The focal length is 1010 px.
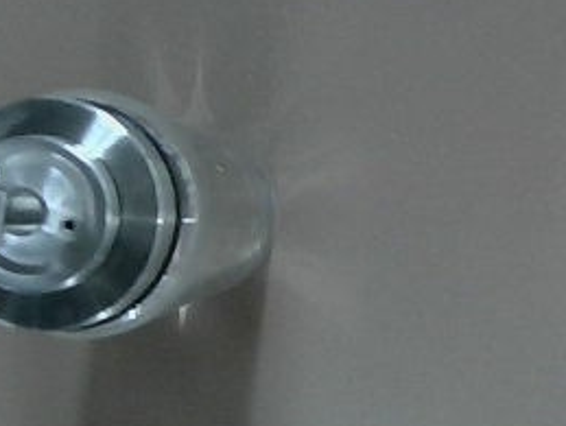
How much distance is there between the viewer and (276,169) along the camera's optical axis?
0.383 metres

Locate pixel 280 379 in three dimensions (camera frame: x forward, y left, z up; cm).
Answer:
(38.4, 0.1, -6.2)

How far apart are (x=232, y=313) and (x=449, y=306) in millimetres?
82

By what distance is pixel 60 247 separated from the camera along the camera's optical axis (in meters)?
0.216

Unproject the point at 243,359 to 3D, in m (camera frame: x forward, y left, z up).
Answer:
(0.386, 0.015, -0.055)

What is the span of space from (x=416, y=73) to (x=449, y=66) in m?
0.013

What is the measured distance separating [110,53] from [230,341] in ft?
0.389

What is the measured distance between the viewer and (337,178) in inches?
15.00

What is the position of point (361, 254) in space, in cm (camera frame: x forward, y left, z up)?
(38.1, -3.0, -1.6)

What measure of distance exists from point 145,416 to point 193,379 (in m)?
0.023

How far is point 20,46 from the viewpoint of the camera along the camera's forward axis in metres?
0.392

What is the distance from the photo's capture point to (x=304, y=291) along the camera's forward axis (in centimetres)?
38.3

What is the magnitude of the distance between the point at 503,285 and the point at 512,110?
0.216 feet

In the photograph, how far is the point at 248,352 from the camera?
0.385 meters

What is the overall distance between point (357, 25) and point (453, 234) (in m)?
0.087

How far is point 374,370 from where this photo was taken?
0.381m

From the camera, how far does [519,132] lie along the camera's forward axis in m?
0.374

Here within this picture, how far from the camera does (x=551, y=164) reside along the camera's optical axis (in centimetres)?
37.3
